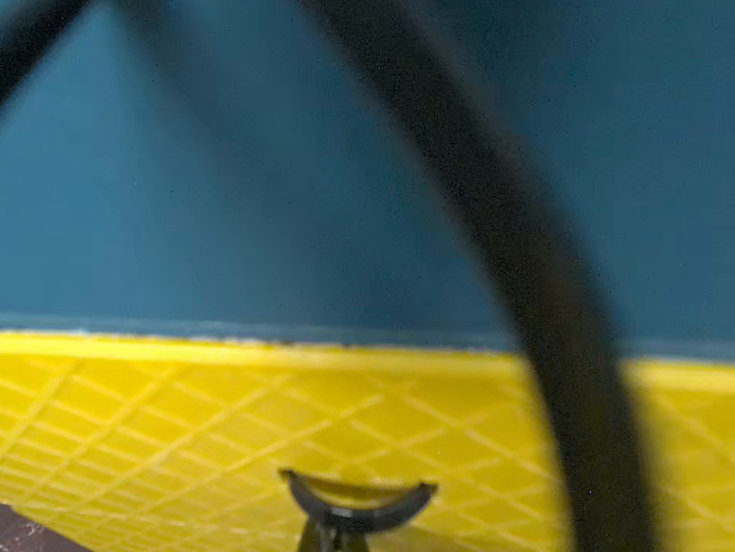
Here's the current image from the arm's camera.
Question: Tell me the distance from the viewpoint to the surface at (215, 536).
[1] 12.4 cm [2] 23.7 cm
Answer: 1

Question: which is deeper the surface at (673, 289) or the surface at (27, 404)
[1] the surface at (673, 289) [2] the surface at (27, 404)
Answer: 2

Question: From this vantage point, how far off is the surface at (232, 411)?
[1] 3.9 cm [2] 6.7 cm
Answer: 2

